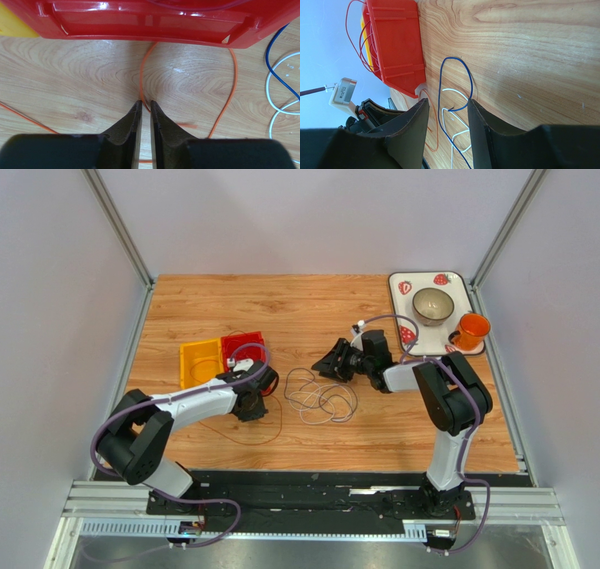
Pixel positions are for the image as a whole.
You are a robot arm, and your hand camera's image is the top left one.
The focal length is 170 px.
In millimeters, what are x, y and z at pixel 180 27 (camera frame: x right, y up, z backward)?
(16, 30, -88)

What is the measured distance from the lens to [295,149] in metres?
0.191

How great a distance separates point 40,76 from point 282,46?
19.8 cm

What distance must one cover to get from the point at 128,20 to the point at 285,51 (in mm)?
133

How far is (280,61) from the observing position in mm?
138

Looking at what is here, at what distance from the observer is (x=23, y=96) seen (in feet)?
0.471

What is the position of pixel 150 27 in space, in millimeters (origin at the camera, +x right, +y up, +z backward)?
(1, 30, -88)

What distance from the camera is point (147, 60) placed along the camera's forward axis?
134 millimetres

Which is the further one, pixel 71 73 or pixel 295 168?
pixel 71 73

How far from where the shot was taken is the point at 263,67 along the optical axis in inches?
5.59

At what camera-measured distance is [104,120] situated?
160 millimetres

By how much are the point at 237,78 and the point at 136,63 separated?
88mm

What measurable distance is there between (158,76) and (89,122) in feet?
0.266

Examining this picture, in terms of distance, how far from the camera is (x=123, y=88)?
14.5 cm

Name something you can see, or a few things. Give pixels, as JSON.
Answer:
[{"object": "orange cable", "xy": [235, 79]}]

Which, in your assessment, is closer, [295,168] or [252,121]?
[295,168]

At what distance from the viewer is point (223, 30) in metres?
0.088
